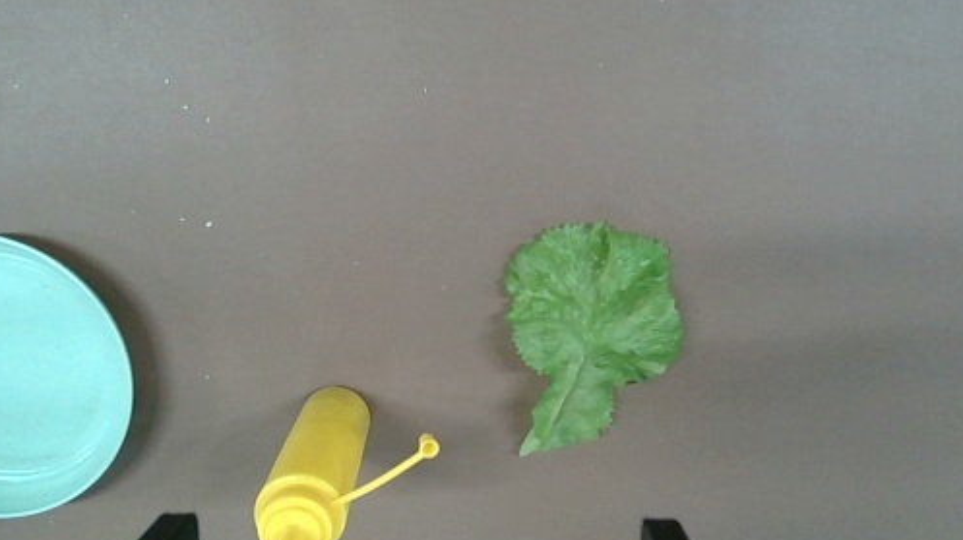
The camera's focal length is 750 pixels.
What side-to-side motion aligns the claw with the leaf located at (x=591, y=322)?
9.0 cm to the right
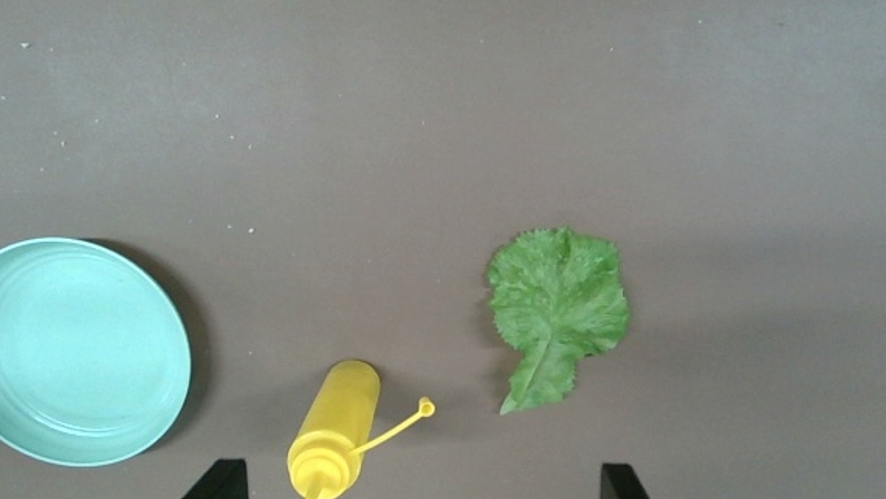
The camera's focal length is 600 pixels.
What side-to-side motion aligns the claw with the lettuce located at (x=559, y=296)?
8.9 cm to the right
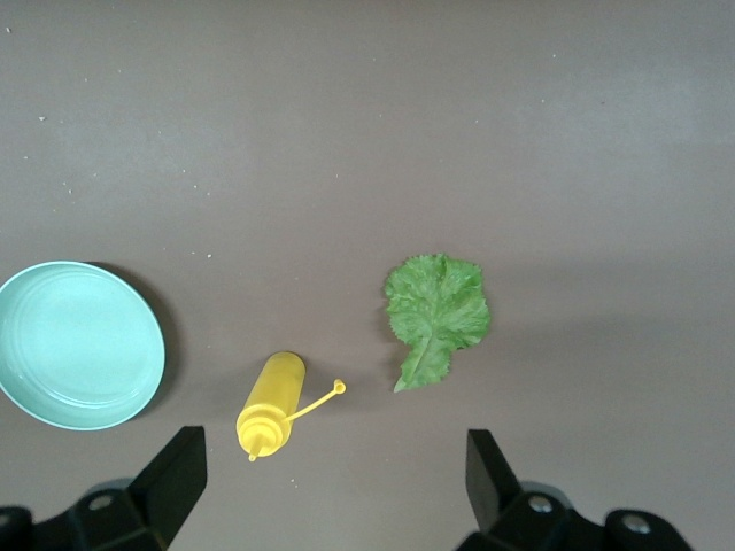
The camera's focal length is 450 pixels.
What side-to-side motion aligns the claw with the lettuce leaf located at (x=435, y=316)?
8.7 cm to the right
